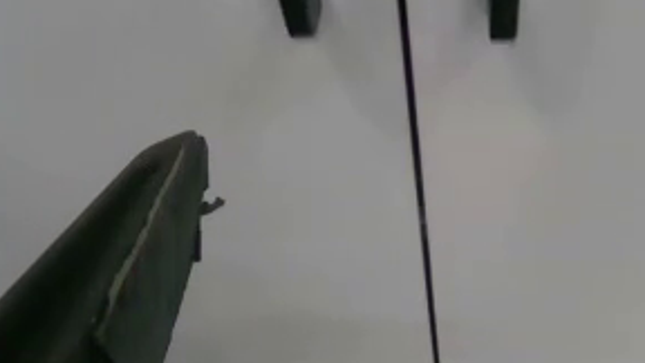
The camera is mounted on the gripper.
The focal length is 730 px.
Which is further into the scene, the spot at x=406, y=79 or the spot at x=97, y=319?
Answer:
The spot at x=406, y=79.
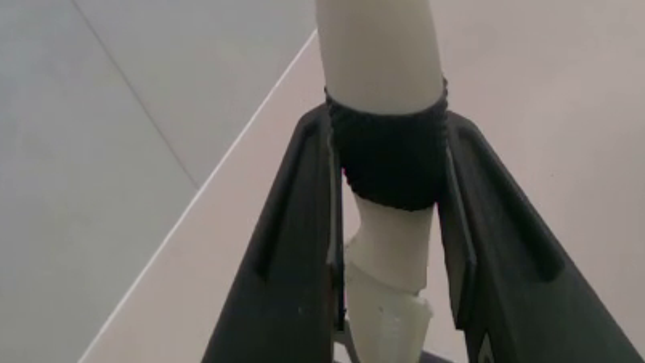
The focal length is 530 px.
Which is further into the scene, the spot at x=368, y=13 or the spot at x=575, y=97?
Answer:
The spot at x=575, y=97.
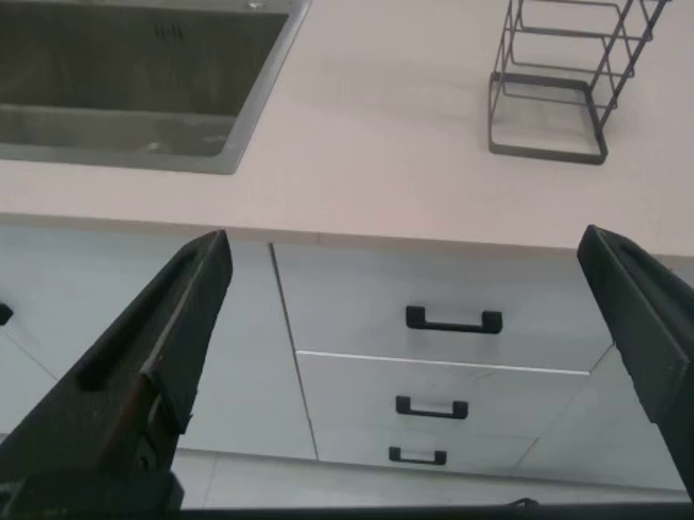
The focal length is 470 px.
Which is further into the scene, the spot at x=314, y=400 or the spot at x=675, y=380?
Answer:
The spot at x=314, y=400.
